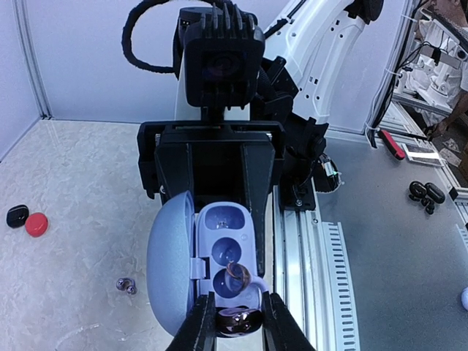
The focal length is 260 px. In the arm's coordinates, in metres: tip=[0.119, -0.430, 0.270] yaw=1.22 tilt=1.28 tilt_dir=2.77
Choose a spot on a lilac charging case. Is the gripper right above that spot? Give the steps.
Lilac charging case: pixel (191, 254)
Spot straight below the gripper: (237, 306)
Error right in the picture ≈ -0.018 m
Error up in the picture ≈ 0.016 m
Picture right, in the arm's axes = (cos(yaw), sin(yaw)) = (cos(1.22), sin(1.22)) = (0.344, 0.939)
Picture up, in the arm's axes = (-sin(yaw), cos(yaw)) = (-0.939, 0.344)
Move = error right × picture right + error up × picture up = -0.018 × (0.344, 0.939) + 0.016 × (-0.939, 0.344) = (-0.021, -0.011) m
New position = tip + move = (0.119, -0.430) + (-0.021, -0.011) = (0.098, -0.441) m
Length of the move = √((-0.021)² + (-0.011)²) = 0.024 m
Lined up (within 0.02 m)? 0.024 ≥ 0.02, so no
